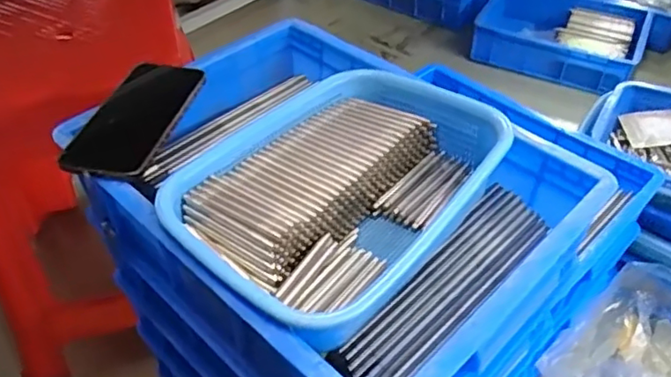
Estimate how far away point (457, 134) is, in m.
0.476
